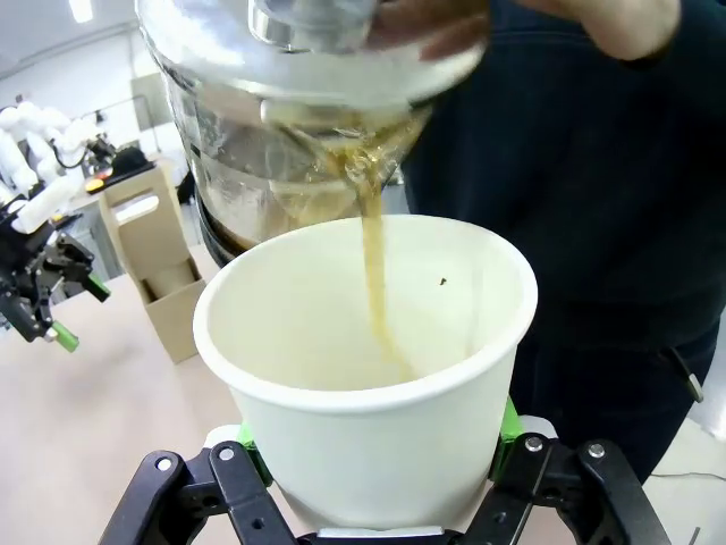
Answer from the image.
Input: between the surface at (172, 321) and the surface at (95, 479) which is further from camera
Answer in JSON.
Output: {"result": "surface at (172, 321)"}
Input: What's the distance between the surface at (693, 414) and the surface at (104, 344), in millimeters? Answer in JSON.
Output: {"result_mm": 1773}
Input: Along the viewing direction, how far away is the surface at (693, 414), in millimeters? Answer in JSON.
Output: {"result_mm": 1126}
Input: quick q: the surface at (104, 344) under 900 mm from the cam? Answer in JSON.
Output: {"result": true}
